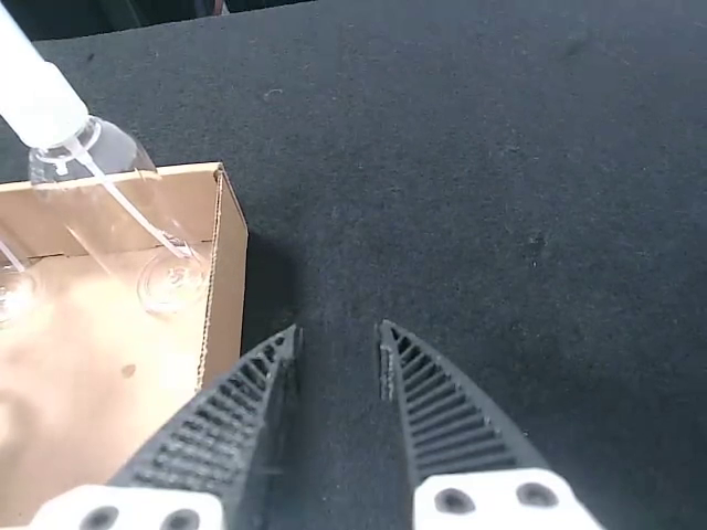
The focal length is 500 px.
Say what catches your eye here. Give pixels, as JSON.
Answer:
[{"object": "box", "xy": [215, 276]}]

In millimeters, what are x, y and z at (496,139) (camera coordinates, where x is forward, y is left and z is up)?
(303, -90, 72)

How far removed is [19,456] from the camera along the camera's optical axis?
0.240 metres

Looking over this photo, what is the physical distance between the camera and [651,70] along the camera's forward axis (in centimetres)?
31.3

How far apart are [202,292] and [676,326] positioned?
0.234 m

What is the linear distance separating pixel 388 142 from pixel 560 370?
0.541 feet

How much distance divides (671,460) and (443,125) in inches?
8.33

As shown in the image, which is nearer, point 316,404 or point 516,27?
point 316,404

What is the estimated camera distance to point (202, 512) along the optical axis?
2.96 inches

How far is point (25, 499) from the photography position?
0.752 feet

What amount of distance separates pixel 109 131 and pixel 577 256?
22.5 centimetres

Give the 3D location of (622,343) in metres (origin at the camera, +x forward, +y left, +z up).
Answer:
(0.236, -0.129, -0.039)

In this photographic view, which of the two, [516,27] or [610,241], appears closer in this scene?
[610,241]

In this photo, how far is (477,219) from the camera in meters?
0.278

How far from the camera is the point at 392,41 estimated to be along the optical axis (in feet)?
1.174

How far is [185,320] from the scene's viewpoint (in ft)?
0.873

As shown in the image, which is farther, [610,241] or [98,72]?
[98,72]

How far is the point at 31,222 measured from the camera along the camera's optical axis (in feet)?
0.889
